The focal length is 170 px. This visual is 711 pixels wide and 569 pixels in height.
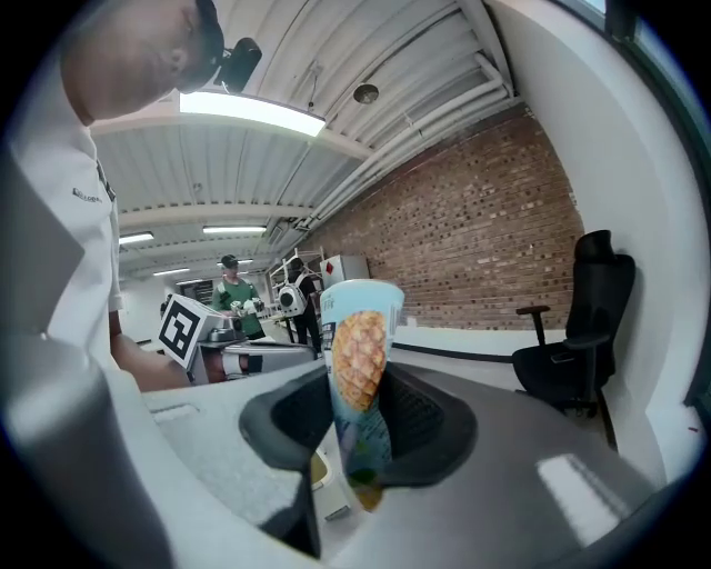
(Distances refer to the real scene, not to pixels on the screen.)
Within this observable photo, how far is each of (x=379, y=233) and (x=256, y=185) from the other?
203.7cm

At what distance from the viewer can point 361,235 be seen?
2646mm

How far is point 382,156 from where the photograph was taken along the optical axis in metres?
1.665

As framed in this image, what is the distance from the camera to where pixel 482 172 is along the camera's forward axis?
1260mm

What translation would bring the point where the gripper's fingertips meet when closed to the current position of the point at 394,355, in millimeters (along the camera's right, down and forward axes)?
(482, 972, 2059)

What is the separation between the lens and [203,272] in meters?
4.308

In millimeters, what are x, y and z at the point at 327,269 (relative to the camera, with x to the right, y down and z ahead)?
(-476, -152, 2408)

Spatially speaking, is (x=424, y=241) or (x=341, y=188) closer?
(x=424, y=241)

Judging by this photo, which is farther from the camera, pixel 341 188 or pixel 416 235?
pixel 341 188

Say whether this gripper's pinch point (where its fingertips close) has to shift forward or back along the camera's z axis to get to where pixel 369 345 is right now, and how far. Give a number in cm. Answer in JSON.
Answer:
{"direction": "back", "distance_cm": 2.4}

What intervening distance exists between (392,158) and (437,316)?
1.934 metres

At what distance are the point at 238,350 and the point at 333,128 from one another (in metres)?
2.247

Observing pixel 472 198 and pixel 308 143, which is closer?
pixel 472 198

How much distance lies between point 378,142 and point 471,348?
9.024 ft

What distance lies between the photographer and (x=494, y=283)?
136.7 cm

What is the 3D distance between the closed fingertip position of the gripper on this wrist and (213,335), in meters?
0.173

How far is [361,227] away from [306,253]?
134.7 centimetres

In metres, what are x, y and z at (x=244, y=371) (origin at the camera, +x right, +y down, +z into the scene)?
(-0.128, 0.102, 0.153)

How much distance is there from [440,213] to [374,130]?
1.280 m

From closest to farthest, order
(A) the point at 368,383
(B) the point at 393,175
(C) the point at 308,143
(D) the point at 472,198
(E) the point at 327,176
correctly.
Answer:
1. (A) the point at 368,383
2. (D) the point at 472,198
3. (C) the point at 308,143
4. (B) the point at 393,175
5. (E) the point at 327,176

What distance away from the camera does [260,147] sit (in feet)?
4.876

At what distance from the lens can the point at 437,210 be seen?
170.1 cm

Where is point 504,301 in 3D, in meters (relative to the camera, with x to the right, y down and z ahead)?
(1.372, 0.207, 1.307)

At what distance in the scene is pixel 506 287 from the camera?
4.227 ft

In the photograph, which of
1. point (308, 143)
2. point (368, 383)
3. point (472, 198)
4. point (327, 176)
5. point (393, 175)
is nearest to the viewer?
point (368, 383)

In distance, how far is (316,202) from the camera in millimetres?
3222

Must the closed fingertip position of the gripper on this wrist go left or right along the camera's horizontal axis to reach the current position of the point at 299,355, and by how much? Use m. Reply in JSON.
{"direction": "left", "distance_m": 0.063}
